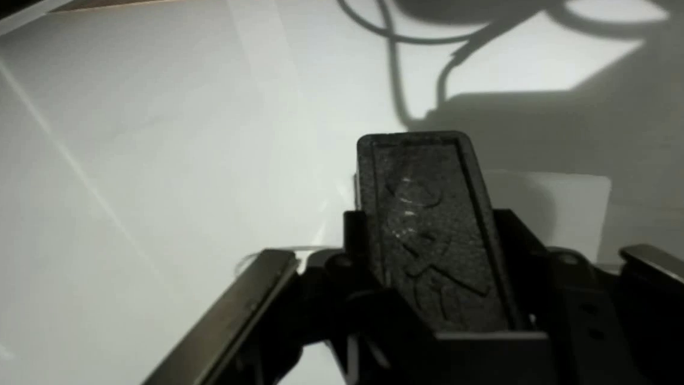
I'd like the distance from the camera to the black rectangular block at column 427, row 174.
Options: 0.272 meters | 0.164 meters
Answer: 0.164 meters
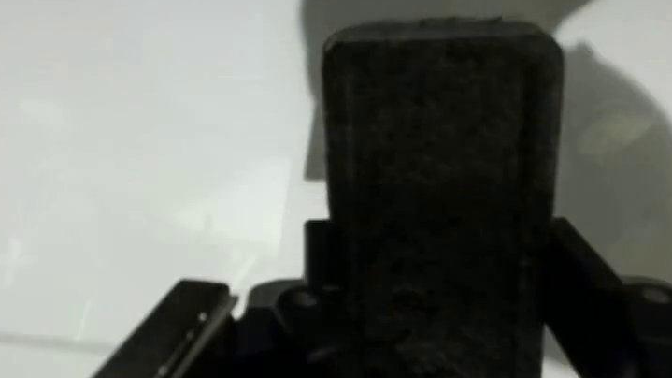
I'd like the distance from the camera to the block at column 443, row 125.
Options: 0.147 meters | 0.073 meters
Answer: 0.147 meters
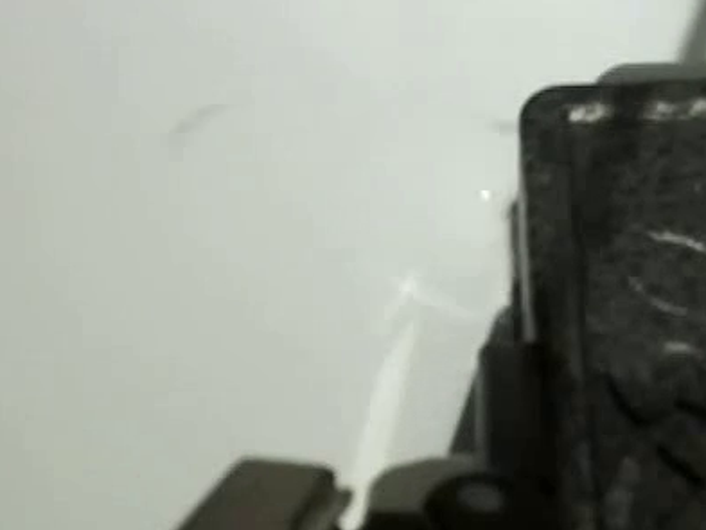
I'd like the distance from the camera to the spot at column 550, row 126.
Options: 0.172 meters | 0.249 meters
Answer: 0.172 meters
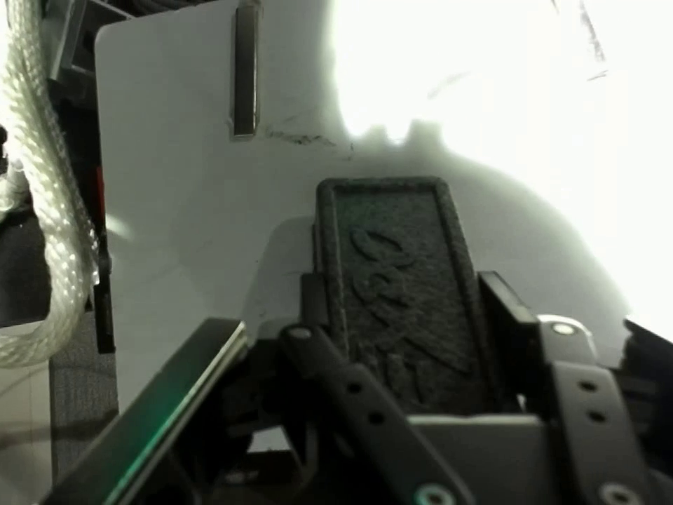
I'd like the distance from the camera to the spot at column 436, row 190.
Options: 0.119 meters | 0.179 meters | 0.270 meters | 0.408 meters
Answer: 0.179 meters
